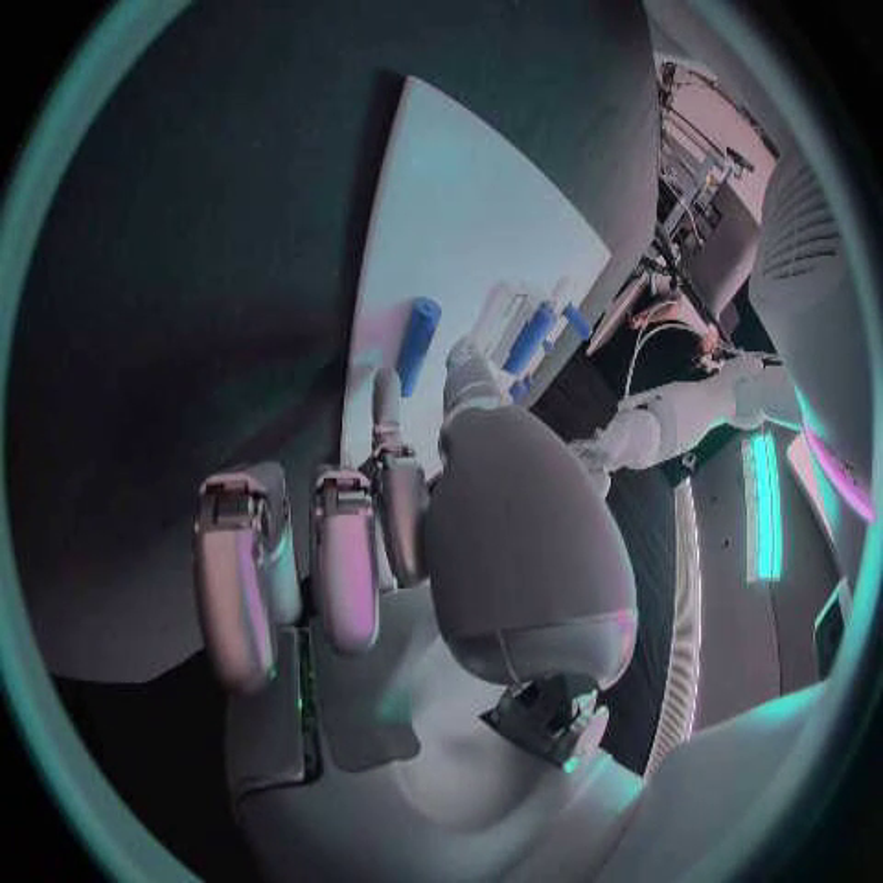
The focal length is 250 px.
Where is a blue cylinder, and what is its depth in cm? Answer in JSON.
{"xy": [541, 322], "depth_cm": 18.4}
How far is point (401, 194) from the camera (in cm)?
7.5
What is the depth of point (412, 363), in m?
0.132
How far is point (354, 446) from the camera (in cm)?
17.7
